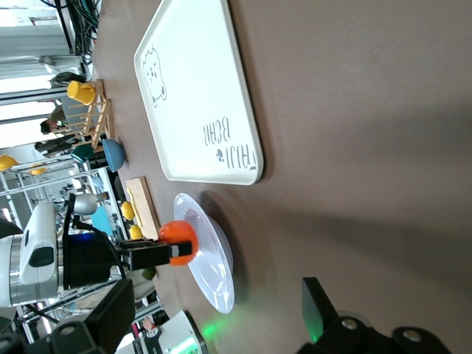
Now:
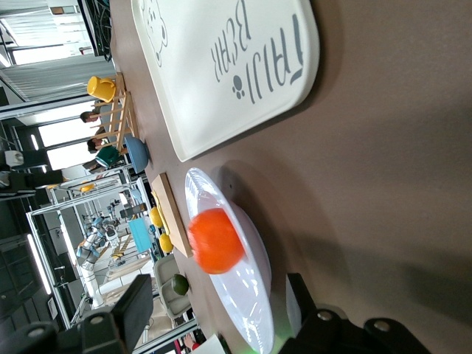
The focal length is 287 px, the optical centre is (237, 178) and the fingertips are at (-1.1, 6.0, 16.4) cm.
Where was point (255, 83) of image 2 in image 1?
[231, 159]
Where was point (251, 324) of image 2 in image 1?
[219, 294]
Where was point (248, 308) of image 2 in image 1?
[215, 285]
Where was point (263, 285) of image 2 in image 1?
[229, 270]
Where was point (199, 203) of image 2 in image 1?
[185, 215]
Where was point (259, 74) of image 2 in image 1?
[234, 156]
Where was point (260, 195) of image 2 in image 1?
[229, 216]
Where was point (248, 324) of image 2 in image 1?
[216, 294]
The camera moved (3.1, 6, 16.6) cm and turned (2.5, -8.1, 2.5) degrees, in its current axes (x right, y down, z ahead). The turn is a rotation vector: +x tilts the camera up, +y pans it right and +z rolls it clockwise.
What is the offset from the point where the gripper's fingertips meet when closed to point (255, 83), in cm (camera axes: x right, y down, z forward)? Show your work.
Same point in image 1: (231, 159)
Lens distortion: small
With the camera's turn undone = (231, 159) rotated by (-2.5, 8.1, -2.5) degrees = (271, 171)
Parallax in y = 171 - 83 = 88 px
Pixels from centre = 171 - 178 = -7 px
Depth = (focal length * move down - pixels from centre * move ahead) / parallax = (287 * 6 - (-7) * 16.6) / 88 = (1722 - (-116.2)) / 88 = 1838.2 / 88 = 20.9 cm
Right of the camera = (x - centre x) * depth / focal length = (255 - 237) * 20.9 / 287 = 1.3 cm
Down from the camera = (y - centre y) * depth / focal length = (83 - 178) * 20.9 / 287 = -6.9 cm
From the fingertips = (right, down, depth) - fingertips = (1.3, -6.9, 20.9) - (-1.1, 6.0, 16.4) = (2.4, -12.9, 4.5) cm
Between the fingers? no
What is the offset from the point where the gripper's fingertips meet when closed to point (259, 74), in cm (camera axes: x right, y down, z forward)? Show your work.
Same point in image 1: (234, 156)
Lens distortion: small
With the camera's turn undone = (234, 156) rotated by (-2.5, 8.1, -2.5) degrees = (274, 168)
Parallax in y = 168 - 74 = 94 px
Pixels from centre = 168 - 178 = -10 px
Depth = (focal length * move down - pixels from centre * move ahead) / parallax = (287 * 6 - (-10) * 16.6) / 94 = (1722 - (-166)) / 94 = 1888 / 94 = 20.1 cm
Right of the camera = (x - centre x) * depth / focal length = (259 - 237) * 20.1 / 287 = 1.5 cm
Down from the camera = (y - centre y) * depth / focal length = (74 - 178) * 20.1 / 287 = -7.3 cm
From the fingertips = (right, down, depth) - fingertips = (1.5, -7.3, 20.1) - (-1.1, 6.0, 16.4) = (2.6, -13.3, 3.7) cm
Between the fingers? no
